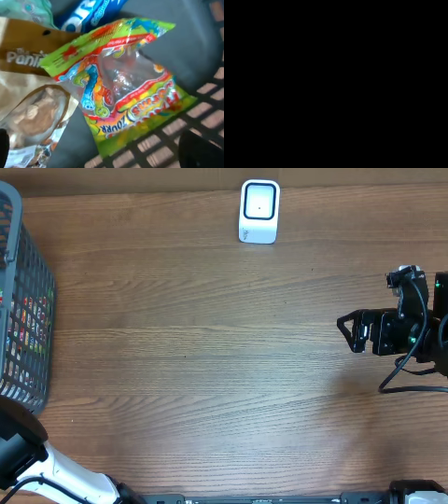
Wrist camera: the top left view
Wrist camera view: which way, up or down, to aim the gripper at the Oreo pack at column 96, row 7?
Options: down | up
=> up
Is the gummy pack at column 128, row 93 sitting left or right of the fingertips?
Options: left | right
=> right
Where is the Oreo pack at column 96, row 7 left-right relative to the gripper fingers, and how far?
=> 5 millimetres right.
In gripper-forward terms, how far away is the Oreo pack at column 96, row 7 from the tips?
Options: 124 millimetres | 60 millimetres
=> 124 millimetres
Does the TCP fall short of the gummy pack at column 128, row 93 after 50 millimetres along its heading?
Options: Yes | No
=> Yes
